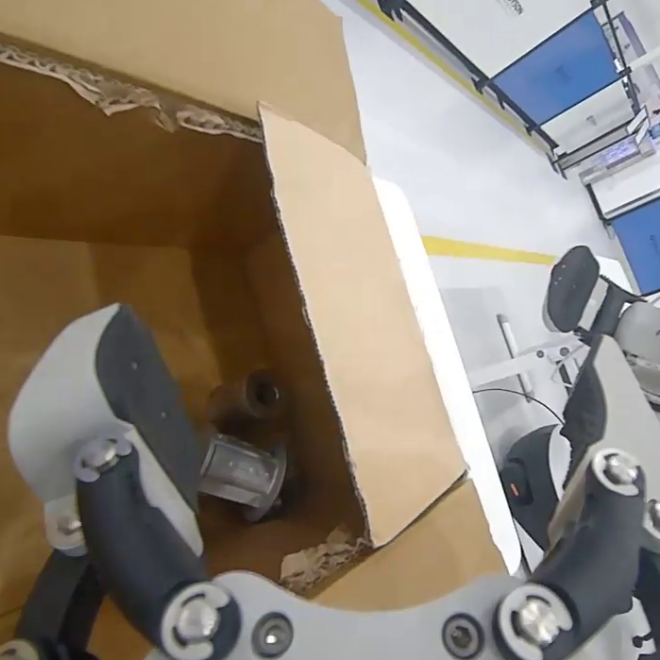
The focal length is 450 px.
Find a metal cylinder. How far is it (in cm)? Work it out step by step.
Pixel: (255, 399)
Endpoints: (208, 417), (282, 388)
Apparent size = sqrt((282 - 208)**2 + (417 - 388)**2) = 79 px
Physical size ~ 6.1 cm
Distance from the camera = focal length * physical size / apparent size = 450 * 6.1 / 79 = 34.7 cm
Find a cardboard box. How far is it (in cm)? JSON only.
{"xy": [37, 94], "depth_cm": 18.0}
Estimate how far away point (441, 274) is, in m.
2.233
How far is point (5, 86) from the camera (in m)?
0.172
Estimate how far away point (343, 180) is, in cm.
29.3
